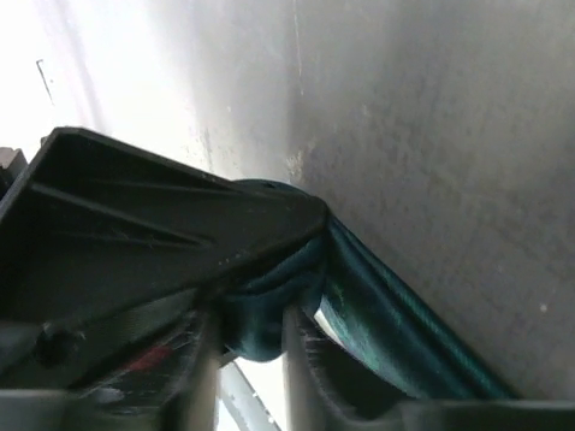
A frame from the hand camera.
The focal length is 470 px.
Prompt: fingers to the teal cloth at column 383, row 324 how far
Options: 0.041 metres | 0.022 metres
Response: 0.041 metres

